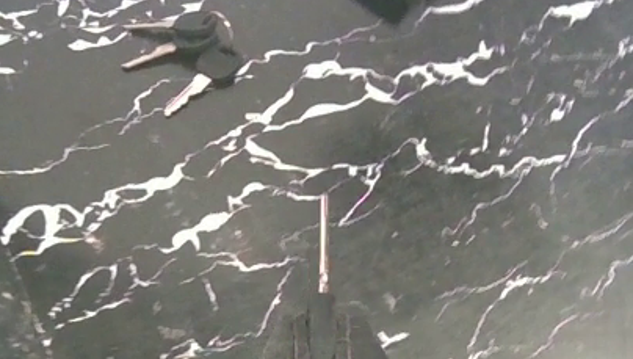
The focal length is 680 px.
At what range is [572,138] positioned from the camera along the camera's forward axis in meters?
0.362

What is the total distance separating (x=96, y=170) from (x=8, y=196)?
0.141ft

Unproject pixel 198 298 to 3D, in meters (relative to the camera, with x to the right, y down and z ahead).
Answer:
(-0.053, 0.054, 0.305)

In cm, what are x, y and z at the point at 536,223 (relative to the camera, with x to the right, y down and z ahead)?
(10.9, 2.2, 33.2)

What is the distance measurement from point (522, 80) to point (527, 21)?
0.157 feet

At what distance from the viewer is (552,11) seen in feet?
1.361

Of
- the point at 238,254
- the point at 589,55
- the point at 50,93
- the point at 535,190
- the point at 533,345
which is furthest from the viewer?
the point at 589,55

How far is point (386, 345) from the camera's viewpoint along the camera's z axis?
11.60 inches

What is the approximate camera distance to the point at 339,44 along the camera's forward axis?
394 millimetres

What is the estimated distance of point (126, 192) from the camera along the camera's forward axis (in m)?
0.336

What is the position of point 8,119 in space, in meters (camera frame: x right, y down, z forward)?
(-0.159, -0.030, 0.358)

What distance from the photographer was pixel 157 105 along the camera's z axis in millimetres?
366

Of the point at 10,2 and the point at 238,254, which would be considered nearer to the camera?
the point at 238,254

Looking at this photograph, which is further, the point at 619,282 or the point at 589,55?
the point at 589,55

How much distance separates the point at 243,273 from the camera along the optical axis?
0.313 m

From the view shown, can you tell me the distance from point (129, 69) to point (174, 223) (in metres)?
0.102

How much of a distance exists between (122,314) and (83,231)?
4.8cm

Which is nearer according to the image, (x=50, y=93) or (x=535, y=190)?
(x=535, y=190)

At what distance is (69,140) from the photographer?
35.2 cm

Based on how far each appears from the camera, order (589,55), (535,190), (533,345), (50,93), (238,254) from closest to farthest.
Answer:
(533,345) → (238,254) → (535,190) → (50,93) → (589,55)

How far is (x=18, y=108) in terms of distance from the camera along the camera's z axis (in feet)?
1.190

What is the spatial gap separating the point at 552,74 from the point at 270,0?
6.65 inches

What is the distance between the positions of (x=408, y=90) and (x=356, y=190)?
7.2 centimetres
